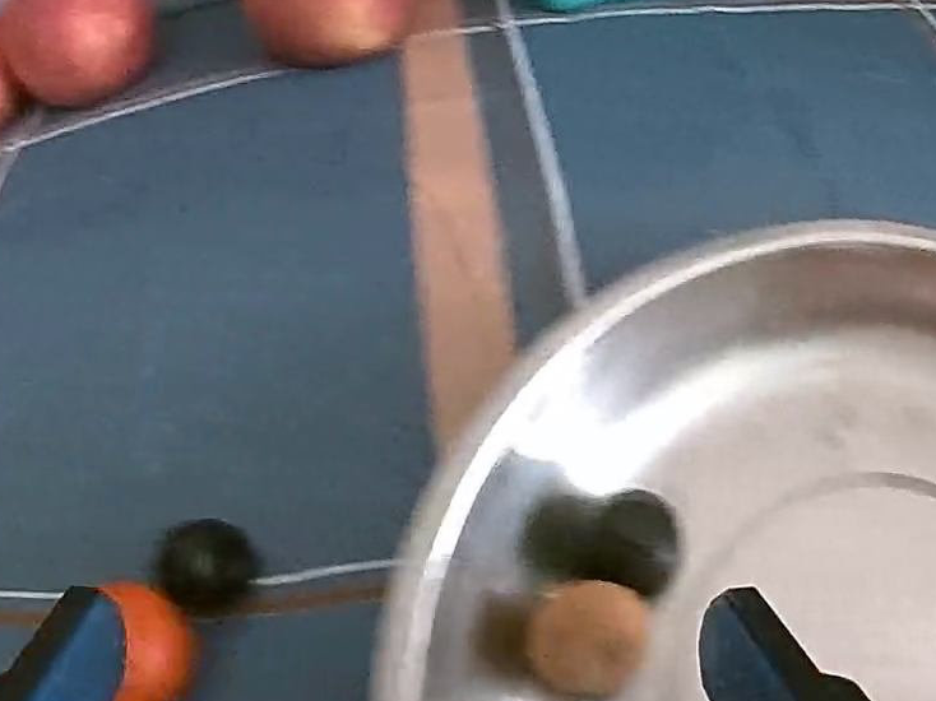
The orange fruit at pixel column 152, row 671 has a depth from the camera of 17.3 cm.
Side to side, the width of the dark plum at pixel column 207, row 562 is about 2.8 cm.
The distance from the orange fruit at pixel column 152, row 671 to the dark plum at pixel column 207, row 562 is 3.1 cm.
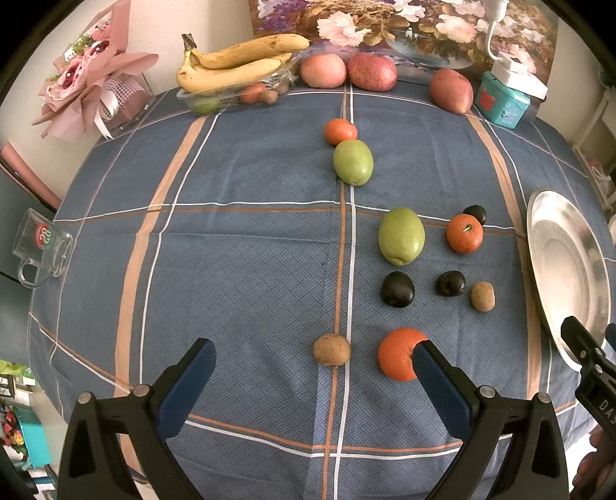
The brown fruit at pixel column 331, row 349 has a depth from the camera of 16.0 cm.
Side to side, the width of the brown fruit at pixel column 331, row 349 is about 2.7 cm.
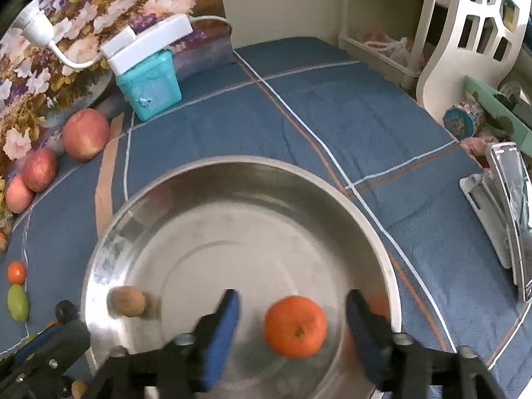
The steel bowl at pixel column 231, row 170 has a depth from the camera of 18.1 cm.
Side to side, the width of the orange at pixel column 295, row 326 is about 3.9 cm.
